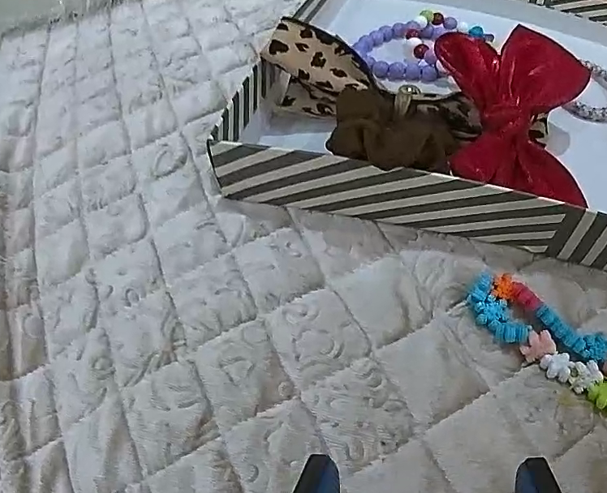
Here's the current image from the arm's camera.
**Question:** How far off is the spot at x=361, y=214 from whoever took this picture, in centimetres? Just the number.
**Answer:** 21.4

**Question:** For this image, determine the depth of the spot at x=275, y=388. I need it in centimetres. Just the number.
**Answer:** 17.1

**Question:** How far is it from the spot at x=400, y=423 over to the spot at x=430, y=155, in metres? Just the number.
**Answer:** 0.098

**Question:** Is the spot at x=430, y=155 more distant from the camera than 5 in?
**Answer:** Yes.

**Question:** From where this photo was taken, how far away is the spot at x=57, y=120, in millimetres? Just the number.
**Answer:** 299

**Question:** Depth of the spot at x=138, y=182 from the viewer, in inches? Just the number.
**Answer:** 9.9

